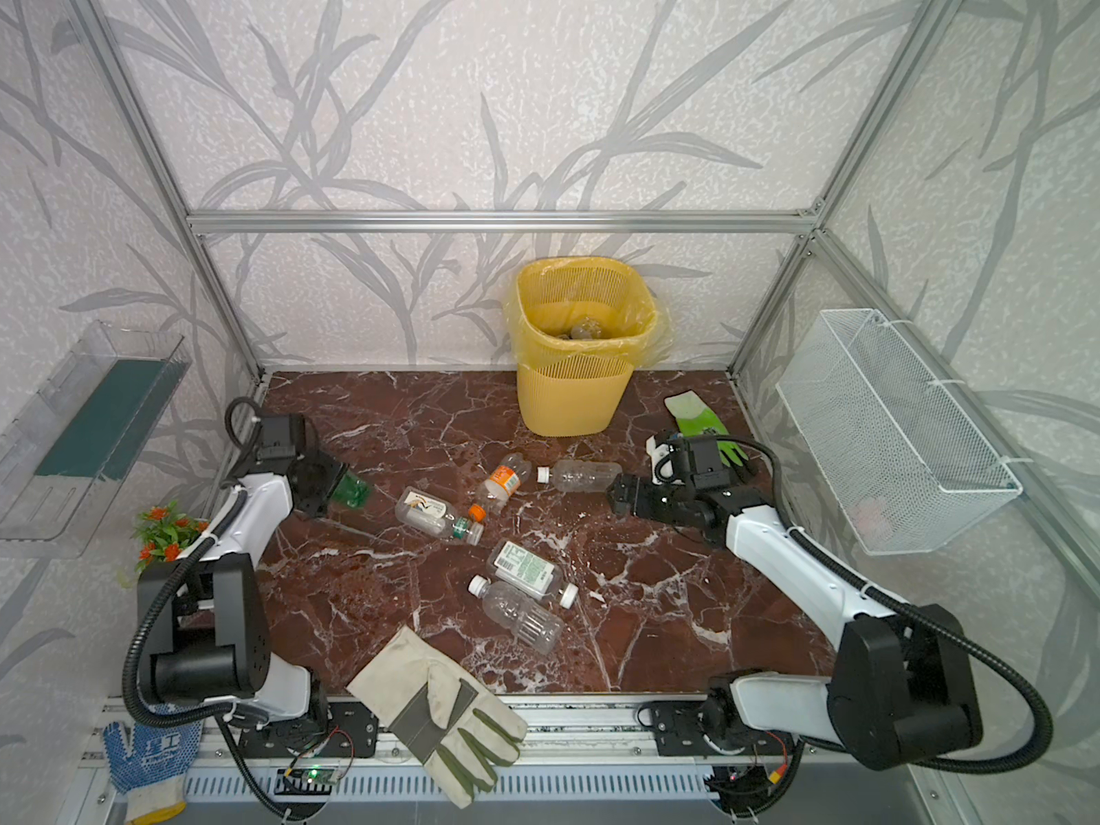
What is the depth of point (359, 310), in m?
1.162
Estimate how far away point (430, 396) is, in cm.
119.8
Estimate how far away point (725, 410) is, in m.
1.163
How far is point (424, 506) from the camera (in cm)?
93.2
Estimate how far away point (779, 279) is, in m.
1.079
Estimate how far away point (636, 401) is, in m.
1.183
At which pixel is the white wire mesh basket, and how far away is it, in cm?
(905, 467), 65.2 cm
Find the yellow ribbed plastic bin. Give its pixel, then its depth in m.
(585, 327), 1.081 m
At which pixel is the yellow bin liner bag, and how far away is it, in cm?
(557, 306), 109.7 cm
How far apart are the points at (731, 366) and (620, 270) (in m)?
0.459
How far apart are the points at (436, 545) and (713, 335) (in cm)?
82.8
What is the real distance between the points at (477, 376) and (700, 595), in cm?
66.7
